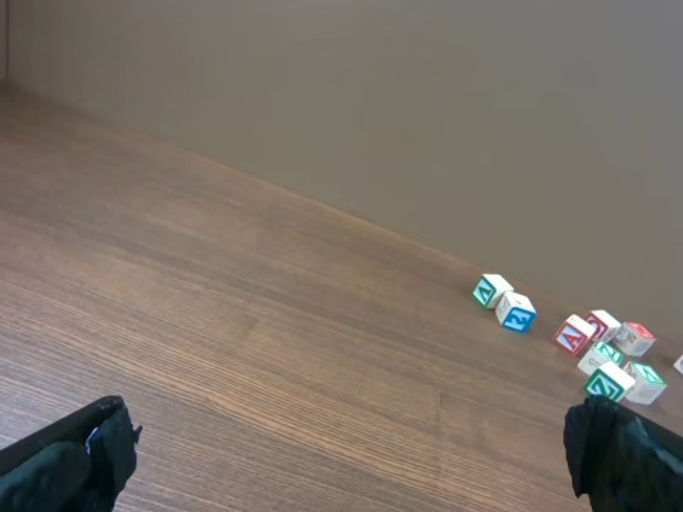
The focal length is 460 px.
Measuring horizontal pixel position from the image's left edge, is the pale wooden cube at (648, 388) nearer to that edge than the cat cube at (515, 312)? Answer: no
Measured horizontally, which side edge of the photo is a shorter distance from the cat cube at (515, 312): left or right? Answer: right
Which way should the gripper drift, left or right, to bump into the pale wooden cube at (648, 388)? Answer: right
